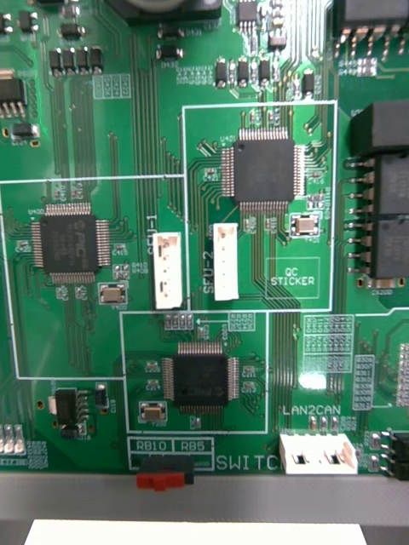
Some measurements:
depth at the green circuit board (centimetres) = 6
